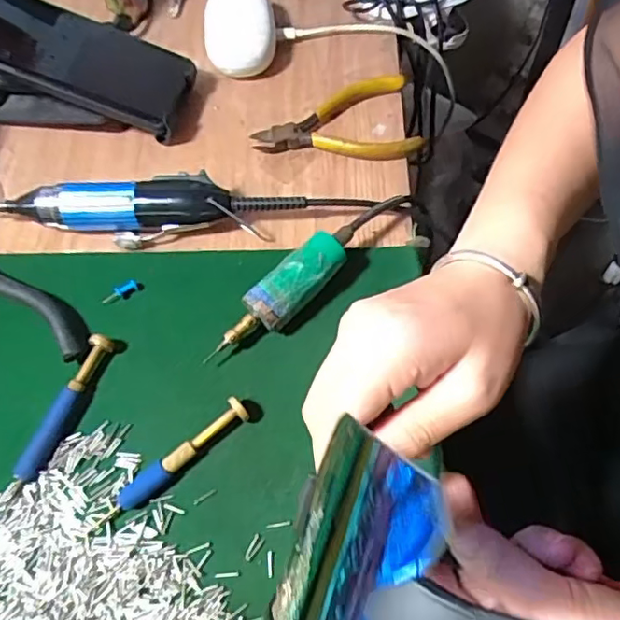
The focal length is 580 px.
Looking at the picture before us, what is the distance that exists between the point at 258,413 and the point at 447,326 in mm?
155

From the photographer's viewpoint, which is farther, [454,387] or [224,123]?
[224,123]

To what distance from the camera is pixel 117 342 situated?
0.356 meters

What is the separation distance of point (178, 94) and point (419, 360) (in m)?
0.350

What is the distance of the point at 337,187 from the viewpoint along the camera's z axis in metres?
0.414

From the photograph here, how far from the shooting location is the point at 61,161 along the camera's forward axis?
448 mm

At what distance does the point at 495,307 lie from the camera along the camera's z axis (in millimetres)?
220

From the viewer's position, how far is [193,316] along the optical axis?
364 mm

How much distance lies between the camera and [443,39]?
529mm

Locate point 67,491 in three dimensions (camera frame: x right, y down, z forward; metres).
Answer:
(-0.129, 0.097, 0.315)

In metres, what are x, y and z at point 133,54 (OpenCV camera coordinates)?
(-0.133, -0.194, 0.451)

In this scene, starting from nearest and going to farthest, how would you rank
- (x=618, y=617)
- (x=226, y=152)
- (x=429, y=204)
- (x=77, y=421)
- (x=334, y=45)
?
(x=618, y=617)
(x=77, y=421)
(x=226, y=152)
(x=334, y=45)
(x=429, y=204)

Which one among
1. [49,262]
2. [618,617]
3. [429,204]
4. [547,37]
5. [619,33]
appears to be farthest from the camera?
[547,37]

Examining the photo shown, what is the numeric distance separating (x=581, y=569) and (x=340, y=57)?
422 millimetres

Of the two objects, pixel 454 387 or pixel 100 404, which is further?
pixel 100 404

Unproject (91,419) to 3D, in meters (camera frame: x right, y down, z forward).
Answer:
(-0.123, 0.062, 0.336)

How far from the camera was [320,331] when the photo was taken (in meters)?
0.354

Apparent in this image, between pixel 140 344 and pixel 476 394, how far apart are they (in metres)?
0.222

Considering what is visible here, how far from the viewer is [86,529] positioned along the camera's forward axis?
30.5 centimetres

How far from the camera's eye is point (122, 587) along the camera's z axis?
0.288 m

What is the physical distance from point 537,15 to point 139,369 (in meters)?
1.351

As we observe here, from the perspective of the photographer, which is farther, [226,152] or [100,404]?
[226,152]

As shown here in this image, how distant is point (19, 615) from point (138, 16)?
18.67 inches
